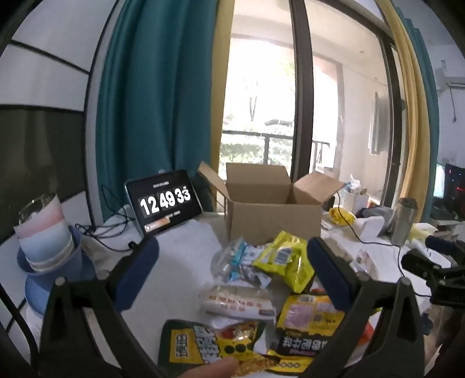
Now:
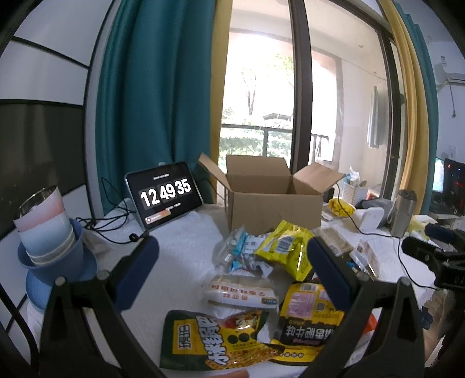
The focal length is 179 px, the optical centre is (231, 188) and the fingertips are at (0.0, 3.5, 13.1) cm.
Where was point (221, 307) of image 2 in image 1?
[219, 317]
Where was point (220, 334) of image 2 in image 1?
[217, 344]
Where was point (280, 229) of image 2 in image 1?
[279, 240]
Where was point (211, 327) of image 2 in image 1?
[208, 337]
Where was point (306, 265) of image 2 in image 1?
[304, 276]
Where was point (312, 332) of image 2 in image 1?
[309, 343]
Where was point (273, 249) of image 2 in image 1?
[271, 261]
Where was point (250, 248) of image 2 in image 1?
[248, 259]
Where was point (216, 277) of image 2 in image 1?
[214, 287]
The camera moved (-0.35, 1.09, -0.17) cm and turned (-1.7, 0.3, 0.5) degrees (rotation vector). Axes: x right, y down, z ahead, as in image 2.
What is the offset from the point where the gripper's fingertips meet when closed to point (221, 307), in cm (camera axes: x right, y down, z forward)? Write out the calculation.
Match in image 1: (219, 317)
Lens distortion: too large to triangulate
Estimated depth ≈ 25.5 cm
Right of the camera ≈ -1.6 cm
Down from the camera ≈ 20.2 cm
Offset = (right, down, depth) − fingertips = (-1.6, 20.2, 25.5) − (0.0, 3.5, 13.1) = (-1.6, 16.7, 12.4) cm
If I closed now, would that point be between the fingertips? no
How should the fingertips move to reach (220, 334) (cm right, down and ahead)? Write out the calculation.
Match in image 1: (217, 344)
Lens distortion: too large to triangulate
Estimated depth ≈ 18.3 cm
Right of the camera ≈ -1.4 cm
Down from the camera ≈ 19.9 cm
Offset = (right, down, depth) − fingertips = (-1.4, 19.9, 18.3) − (0.0, 3.5, 13.1) = (-1.4, 16.4, 5.2) cm
If I closed now, would that point be between the fingertips? no
